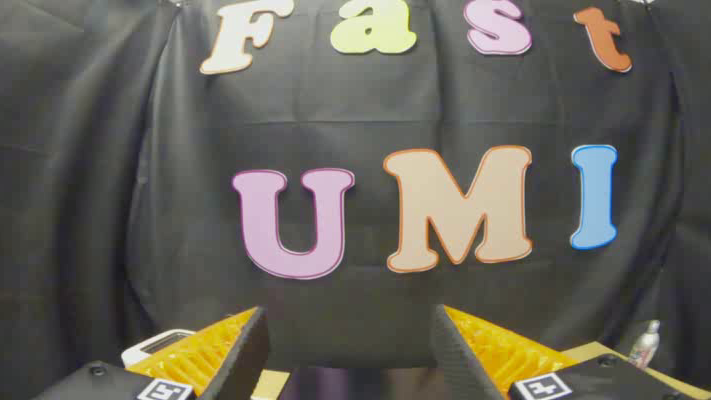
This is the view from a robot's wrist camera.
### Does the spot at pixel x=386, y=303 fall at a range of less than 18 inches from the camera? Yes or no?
No.

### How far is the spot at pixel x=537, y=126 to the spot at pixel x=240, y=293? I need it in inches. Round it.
I get 34 inches.

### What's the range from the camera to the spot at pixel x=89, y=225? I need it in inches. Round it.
24 inches.

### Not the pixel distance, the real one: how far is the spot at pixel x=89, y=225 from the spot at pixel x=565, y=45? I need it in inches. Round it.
Approximately 54 inches.

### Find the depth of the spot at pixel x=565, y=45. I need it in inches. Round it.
Roughly 27 inches.

